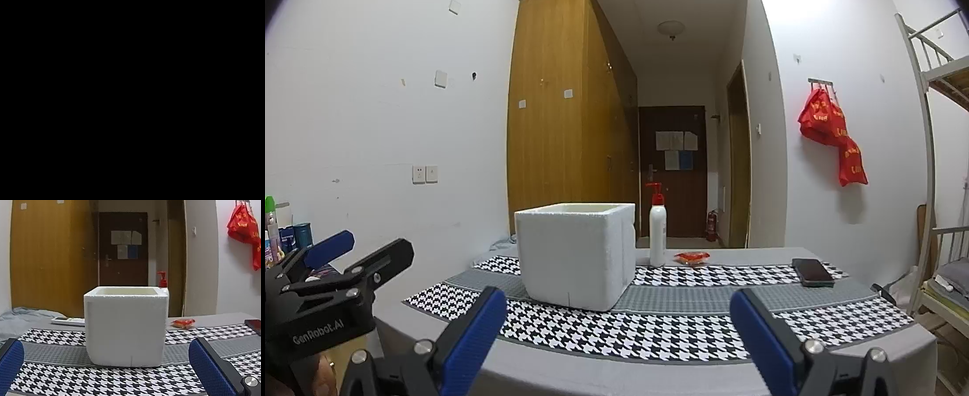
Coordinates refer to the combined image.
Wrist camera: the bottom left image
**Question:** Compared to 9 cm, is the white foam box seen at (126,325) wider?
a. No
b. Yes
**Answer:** b

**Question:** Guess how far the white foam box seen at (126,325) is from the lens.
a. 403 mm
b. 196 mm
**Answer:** a

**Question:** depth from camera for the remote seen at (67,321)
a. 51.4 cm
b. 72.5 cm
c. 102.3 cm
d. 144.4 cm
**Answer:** b

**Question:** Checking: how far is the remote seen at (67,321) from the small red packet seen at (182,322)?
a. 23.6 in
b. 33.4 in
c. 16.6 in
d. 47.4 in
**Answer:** c

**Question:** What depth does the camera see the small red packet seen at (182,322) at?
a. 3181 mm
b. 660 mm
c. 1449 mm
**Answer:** b

